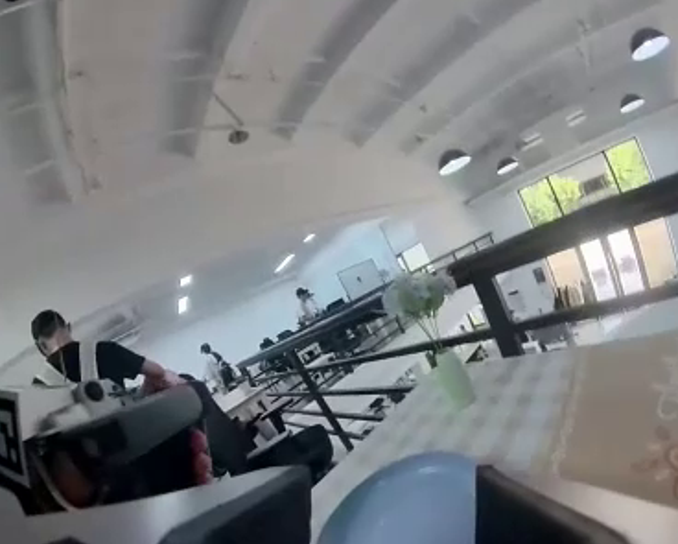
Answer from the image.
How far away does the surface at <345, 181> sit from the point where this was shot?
4.6 meters

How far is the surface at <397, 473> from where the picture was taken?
0.4 meters

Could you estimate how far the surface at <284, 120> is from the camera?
3.8 meters

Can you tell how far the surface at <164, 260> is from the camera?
2.9 meters

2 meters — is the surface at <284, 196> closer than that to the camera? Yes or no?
no

